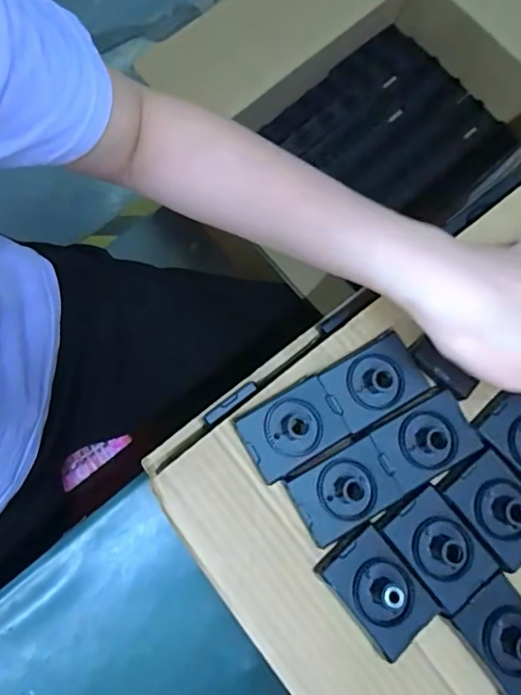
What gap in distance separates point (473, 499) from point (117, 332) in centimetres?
42.8

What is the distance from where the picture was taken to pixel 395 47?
40.20 inches

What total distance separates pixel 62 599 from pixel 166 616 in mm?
67

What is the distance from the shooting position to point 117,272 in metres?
0.573

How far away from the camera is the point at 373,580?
0.302 metres

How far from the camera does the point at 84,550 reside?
33.2 centimetres

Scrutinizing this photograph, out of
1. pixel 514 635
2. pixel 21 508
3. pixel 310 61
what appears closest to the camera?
pixel 514 635

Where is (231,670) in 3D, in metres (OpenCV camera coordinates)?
(-0.020, 0.200, 0.331)

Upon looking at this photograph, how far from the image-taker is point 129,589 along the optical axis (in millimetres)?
333

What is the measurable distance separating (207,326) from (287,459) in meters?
0.343

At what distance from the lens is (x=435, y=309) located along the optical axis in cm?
28.2

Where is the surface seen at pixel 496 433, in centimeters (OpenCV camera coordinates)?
(13.9, 5.1, 33.2)

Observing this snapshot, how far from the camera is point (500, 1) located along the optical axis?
3.046ft

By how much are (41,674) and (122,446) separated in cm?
27.0

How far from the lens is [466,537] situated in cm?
31.8

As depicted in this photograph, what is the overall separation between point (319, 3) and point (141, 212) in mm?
522

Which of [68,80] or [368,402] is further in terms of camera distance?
[368,402]

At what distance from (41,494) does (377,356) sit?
0.395 meters

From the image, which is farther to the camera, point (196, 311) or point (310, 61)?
point (310, 61)

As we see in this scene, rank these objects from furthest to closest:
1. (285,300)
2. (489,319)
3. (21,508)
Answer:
(285,300), (21,508), (489,319)

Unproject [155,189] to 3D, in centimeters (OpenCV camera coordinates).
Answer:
(-6.9, -10.2, 32.2)

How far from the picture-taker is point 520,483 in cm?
33.0

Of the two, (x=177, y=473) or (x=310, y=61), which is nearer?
(x=177, y=473)
